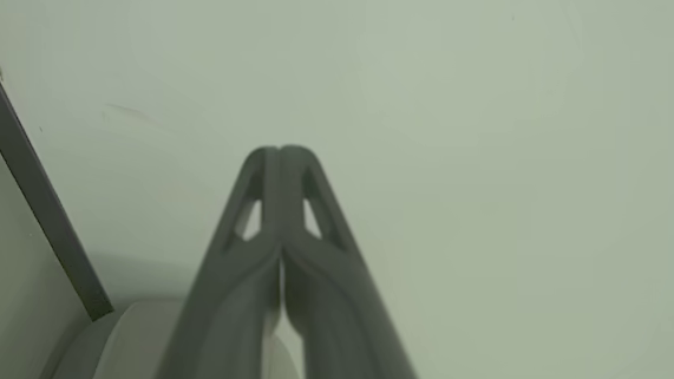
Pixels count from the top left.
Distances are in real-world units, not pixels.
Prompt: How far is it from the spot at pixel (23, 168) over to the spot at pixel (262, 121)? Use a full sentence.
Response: A straight line from the spot at pixel (23, 168) to the spot at pixel (262, 121) would be 33.1cm long.

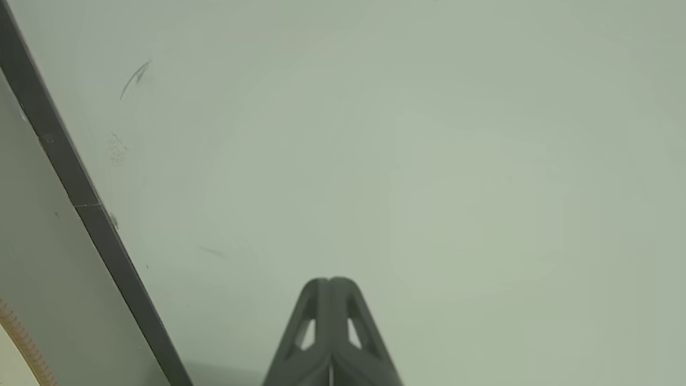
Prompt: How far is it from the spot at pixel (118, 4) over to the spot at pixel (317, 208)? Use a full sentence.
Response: A straight line from the spot at pixel (118, 4) to the spot at pixel (317, 208) would be 32.7cm long.

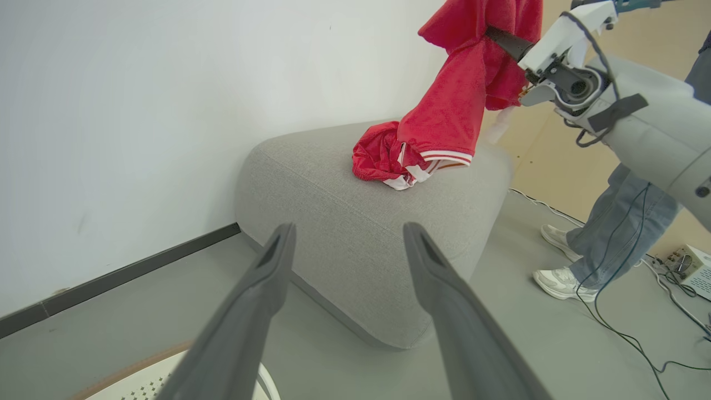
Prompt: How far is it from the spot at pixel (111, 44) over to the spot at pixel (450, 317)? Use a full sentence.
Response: A straight line from the spot at pixel (111, 44) to the spot at pixel (450, 317) would be 55.1cm long.

